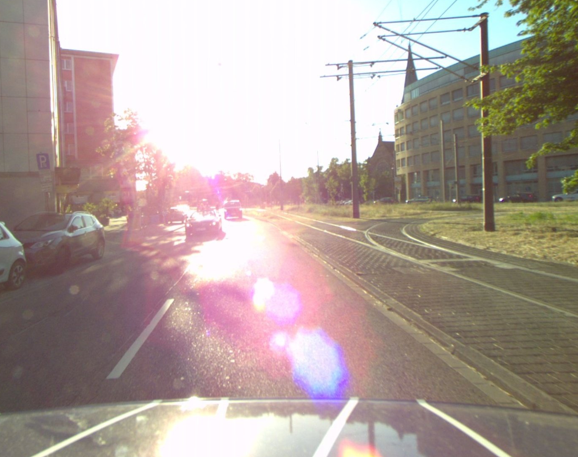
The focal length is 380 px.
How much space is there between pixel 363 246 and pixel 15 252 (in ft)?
32.6

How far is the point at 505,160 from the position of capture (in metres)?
70.0

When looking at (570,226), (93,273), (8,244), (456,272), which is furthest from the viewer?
(570,226)

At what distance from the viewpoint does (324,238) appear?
15.7 meters

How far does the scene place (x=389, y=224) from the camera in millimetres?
21793

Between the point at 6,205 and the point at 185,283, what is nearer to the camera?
the point at 185,283

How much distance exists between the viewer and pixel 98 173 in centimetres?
4806

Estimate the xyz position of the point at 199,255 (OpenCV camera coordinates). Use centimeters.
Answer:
(-310, 90, 1261)

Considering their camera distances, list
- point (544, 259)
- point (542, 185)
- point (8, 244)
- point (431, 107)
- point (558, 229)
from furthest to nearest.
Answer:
point (431, 107), point (542, 185), point (558, 229), point (544, 259), point (8, 244)

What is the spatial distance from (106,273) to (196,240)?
814 cm

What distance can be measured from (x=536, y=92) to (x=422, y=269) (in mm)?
5127

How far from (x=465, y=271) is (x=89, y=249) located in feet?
32.2

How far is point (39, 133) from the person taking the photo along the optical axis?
58.5 ft

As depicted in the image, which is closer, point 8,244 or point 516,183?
point 8,244

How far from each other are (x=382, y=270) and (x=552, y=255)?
3.63 meters

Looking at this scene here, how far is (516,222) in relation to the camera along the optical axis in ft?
55.3

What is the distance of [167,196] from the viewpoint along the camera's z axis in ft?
139

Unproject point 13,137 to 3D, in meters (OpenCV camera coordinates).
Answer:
(-14.19, -4.65, 17.31)

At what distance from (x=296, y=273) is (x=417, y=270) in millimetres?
2556

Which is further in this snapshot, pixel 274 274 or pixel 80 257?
pixel 80 257

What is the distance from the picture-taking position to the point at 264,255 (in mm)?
11955

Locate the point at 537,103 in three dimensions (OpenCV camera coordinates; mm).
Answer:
(5492, -2889, 9686)

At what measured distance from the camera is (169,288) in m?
7.71
